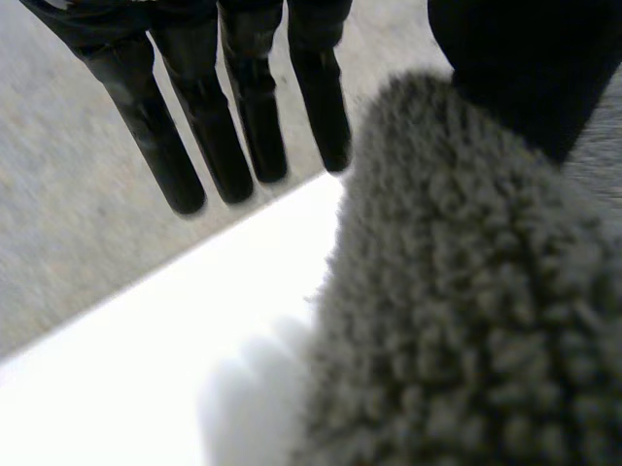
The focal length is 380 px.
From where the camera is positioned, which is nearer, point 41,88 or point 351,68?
point 41,88

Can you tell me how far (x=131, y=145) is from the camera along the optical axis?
48.1 centimetres

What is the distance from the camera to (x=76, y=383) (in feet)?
1.164

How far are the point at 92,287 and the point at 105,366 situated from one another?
154mm

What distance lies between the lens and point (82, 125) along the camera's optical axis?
45.3 cm

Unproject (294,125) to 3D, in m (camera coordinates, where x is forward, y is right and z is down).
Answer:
(0.580, -0.026, -0.168)

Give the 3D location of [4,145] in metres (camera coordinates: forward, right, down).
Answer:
(0.422, -0.343, -0.102)

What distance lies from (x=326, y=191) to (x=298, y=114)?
13.6 cm

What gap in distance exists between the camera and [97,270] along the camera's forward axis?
48.2 centimetres

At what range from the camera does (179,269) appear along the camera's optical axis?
1.600 ft

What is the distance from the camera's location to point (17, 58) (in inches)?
16.43

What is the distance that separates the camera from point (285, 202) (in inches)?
22.02

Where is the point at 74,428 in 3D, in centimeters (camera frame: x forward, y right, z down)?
(30.9, -19.4, 15.8)

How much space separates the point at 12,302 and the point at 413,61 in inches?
27.28

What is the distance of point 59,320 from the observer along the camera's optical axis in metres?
0.470

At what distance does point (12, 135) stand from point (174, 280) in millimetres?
241

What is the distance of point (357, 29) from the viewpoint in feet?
1.991

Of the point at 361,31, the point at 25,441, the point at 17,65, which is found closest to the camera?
the point at 25,441

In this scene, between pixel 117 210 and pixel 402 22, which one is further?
pixel 402 22

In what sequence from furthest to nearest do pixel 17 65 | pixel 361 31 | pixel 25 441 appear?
pixel 361 31 > pixel 17 65 > pixel 25 441

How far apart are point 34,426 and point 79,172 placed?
11.01 inches

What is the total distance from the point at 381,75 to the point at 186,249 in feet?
1.399
